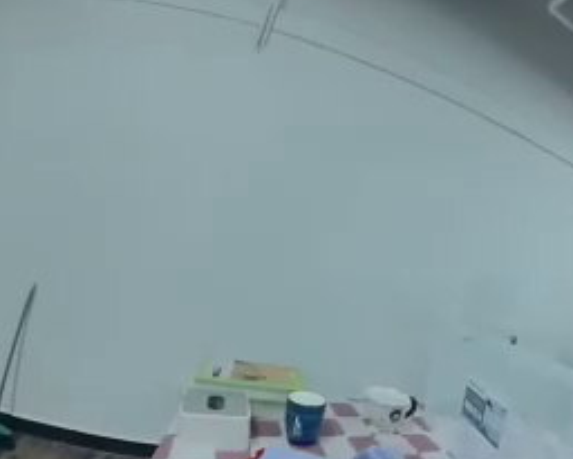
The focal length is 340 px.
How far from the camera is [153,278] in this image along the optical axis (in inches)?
62.51

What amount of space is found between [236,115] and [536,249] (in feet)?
5.83

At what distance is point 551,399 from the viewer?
317mm

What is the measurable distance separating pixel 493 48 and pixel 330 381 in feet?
6.99

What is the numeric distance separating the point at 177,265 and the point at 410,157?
3.940 feet

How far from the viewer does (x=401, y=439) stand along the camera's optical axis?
622mm

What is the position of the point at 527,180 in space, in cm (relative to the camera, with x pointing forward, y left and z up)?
(166.6, -135.9, 35.9)

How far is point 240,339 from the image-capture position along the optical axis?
1578mm

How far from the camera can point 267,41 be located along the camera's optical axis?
1.67m

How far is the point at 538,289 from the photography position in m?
1.61

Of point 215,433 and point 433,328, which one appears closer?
point 215,433

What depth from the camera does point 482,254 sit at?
5.316ft

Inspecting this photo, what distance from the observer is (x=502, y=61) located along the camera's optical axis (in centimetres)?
172.1

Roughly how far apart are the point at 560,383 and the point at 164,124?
1.73 m

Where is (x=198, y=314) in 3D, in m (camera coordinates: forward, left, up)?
(1.582, 0.408, -0.365)

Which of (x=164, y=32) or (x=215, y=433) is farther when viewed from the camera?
(x=164, y=32)

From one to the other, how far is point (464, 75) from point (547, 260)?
123.0 centimetres

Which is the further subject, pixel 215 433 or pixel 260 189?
pixel 260 189

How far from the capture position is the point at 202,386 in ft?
2.20

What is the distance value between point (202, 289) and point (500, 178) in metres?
1.65

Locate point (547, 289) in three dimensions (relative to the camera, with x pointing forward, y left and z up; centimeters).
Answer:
(161.1, -155.0, -32.2)
